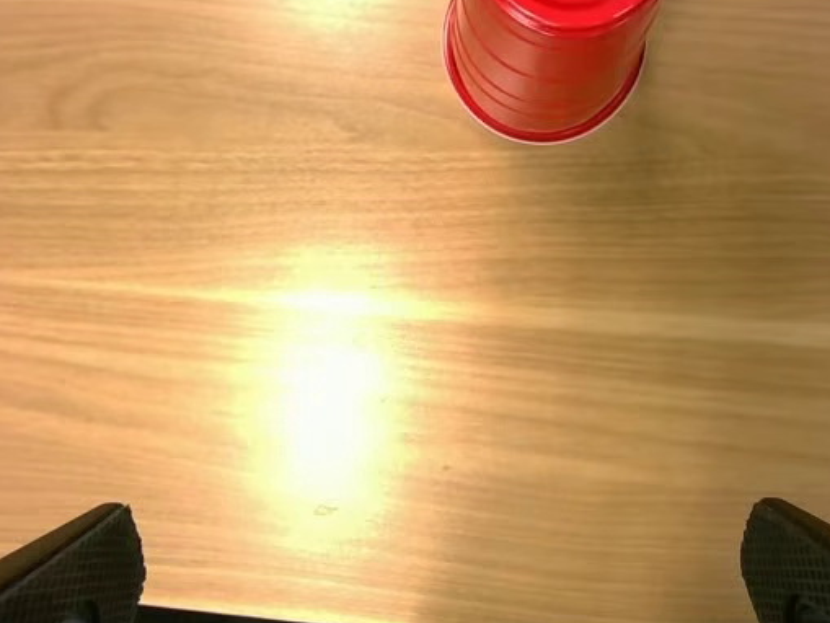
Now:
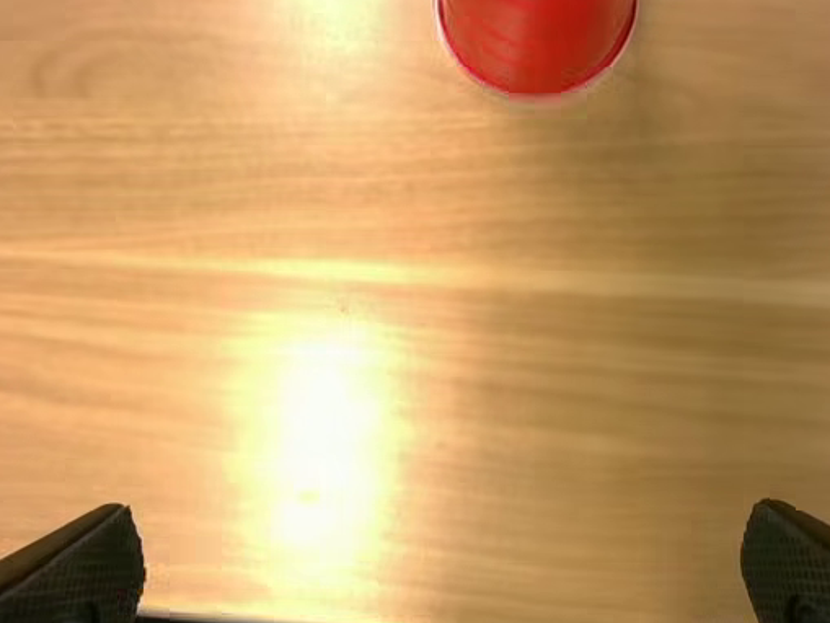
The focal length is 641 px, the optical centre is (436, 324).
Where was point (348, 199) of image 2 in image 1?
[358, 235]
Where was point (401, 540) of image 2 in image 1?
[406, 551]
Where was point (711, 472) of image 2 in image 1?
[698, 498]
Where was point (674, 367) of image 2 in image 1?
[667, 401]
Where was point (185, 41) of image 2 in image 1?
[197, 75]
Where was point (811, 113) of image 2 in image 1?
[813, 159]
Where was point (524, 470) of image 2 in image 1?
[523, 492]
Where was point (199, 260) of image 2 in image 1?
[216, 290]
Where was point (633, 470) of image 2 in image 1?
[625, 495]
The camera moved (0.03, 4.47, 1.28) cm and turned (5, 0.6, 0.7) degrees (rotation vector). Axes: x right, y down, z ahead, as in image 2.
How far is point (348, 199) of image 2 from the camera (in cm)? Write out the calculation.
Match in image 1: (358, 235)
Lens distortion: small
Corrected for the turn = (358, 235) rotated by (-5, -0.6, -0.7) degrees = (351, 292)
Shift in y = 292 − 199 = 93 px
Pixels from centre = 292 − 324 = -32 px
Depth = (focal length × move down − pixels from centre × move ahead) / shift = (641 × 4.47 − (-32) × 1.28) / 93 = (2865.27 − (-40.96)) / 93 = 2906.23 / 93 = 31.2 cm
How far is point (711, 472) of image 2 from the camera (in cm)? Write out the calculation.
Match in image 1: (698, 498)
Lens distortion: small
Corrected for the turn = (698, 498) rotated by (-5, -0.6, -0.7) degrees = (700, 555)
Shift in y = 555 − 472 = 83 px
Pixels from centre = 555 − 324 = 231 px
Depth = (focal length × move down − pixels from centre × move ahead) / shift = (641 × 4.47 − 231 × 1.28) / 83 = (2865.27 − 295.68) / 83 = 2569.59 / 83 = 31.0 cm
